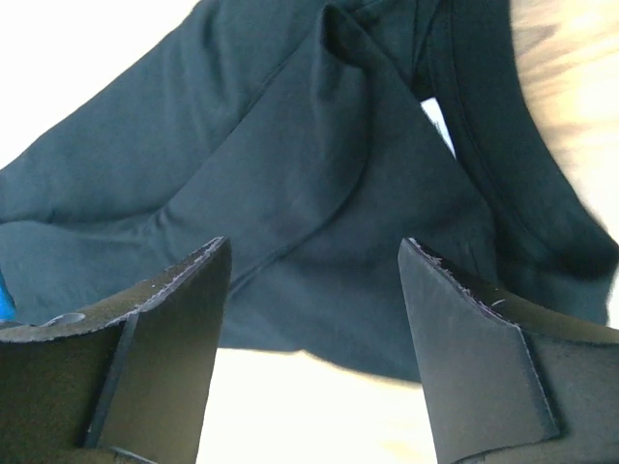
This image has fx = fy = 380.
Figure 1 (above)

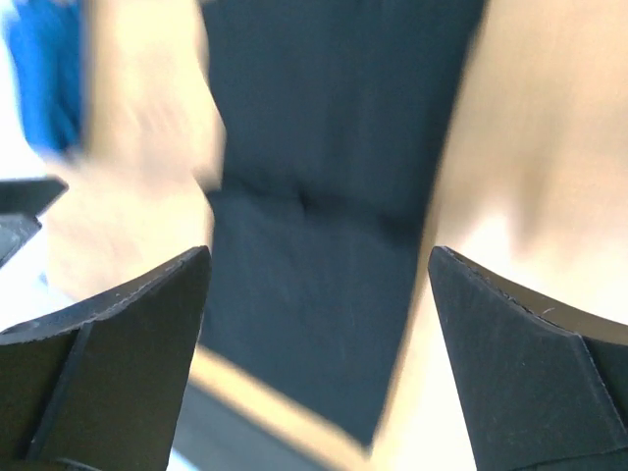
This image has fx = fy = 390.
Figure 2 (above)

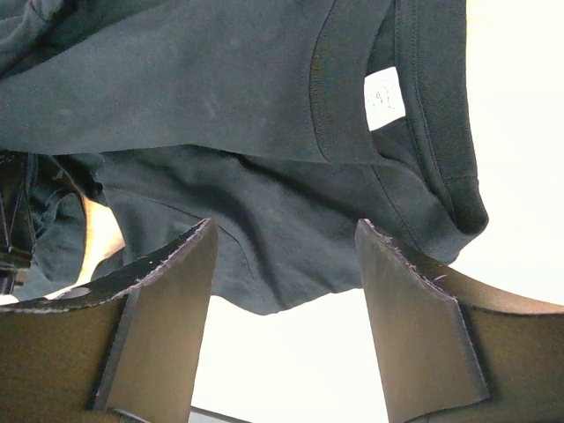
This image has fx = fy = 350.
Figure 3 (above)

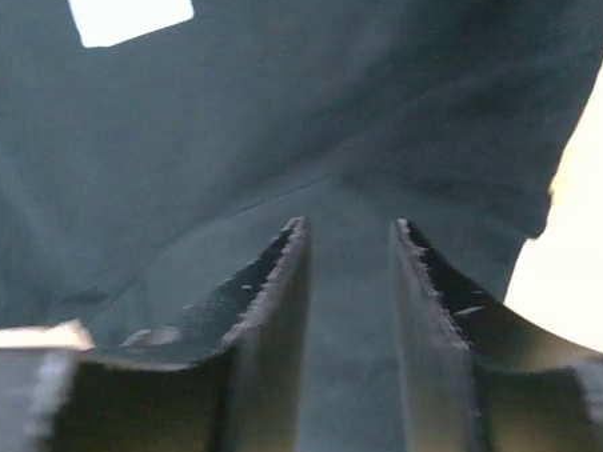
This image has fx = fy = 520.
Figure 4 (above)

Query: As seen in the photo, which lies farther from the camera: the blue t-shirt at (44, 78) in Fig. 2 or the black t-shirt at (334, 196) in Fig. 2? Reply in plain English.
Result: The blue t-shirt is the more distant one.
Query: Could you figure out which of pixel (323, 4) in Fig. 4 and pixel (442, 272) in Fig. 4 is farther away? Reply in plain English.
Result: That's pixel (323, 4) in Fig. 4.
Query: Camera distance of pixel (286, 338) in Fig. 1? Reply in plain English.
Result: That's 24.8 cm.
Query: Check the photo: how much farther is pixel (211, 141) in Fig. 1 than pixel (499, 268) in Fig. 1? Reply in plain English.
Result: Pixel (211, 141) in Fig. 1 is farther by 9.5 cm.
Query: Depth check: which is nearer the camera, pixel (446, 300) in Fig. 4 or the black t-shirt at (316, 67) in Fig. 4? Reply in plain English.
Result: Pixel (446, 300) in Fig. 4 sits closer.
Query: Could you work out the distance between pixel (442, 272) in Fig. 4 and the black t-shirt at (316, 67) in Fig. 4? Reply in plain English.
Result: My estimate is 12.2 cm.
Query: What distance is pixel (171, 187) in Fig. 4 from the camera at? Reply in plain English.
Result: About 24.5 cm.
